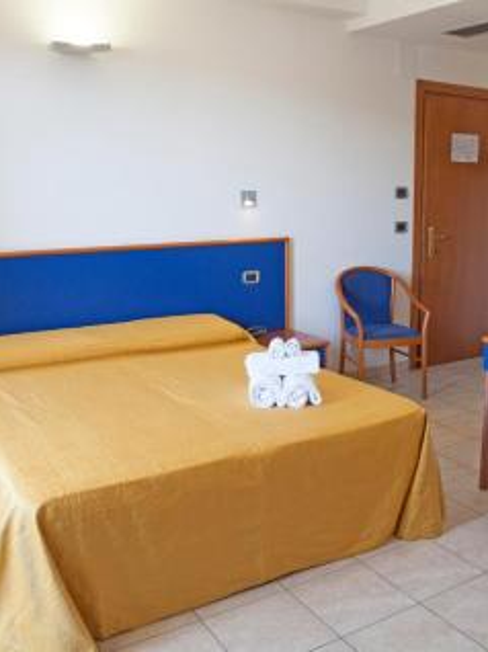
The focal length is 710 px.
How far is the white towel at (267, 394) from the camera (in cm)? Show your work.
Endpoints: (248, 392), (281, 392)
True size ≈ 12.8 cm
Size in pixels = 281 - 248 = 33 px
Distance from the camera = focal length · true size / size in pixels = 710 · 12.8 / 33 = 275.4 cm
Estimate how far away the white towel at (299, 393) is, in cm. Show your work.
Endpoints: (281, 395), (321, 395)
True size ≈ 15.8 cm
Size in pixels = 321 - 281 = 40 px
Distance from the camera = focal length · true size / size in pixels = 710 · 15.8 / 40 = 280.4 cm
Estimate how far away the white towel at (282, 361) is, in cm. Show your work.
Endpoints: (244, 362), (320, 362)
True size ≈ 30.4 cm
Size in pixels = 320 - 244 = 76 px
Distance from the camera = focal length · true size / size in pixels = 710 · 30.4 / 76 = 284.0 cm
